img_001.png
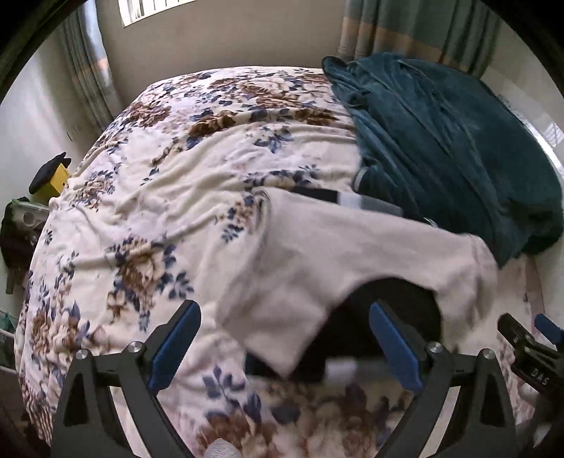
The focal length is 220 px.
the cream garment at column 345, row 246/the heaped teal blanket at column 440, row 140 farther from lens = the heaped teal blanket
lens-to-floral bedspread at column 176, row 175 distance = 455 millimetres
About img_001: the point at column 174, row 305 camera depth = 301 millimetres
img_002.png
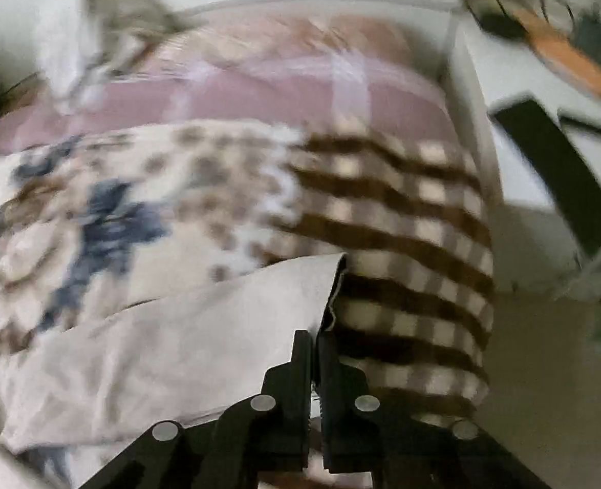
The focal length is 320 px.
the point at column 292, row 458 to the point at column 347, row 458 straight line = 13 millimetres
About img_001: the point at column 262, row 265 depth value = 209 millimetres
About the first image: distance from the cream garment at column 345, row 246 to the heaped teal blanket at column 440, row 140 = 424 millimetres
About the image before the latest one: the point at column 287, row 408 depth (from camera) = 228 millimetres
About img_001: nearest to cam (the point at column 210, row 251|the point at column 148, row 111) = the point at column 210, row 251
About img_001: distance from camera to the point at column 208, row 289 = 327 millimetres
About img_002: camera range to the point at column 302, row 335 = 112 millimetres
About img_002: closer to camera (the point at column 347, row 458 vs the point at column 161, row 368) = the point at column 347, row 458
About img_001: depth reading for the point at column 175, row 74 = 942 millimetres
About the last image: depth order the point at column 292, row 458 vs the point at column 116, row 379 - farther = the point at column 116, row 379
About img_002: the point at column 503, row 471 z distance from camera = 43 millimetres
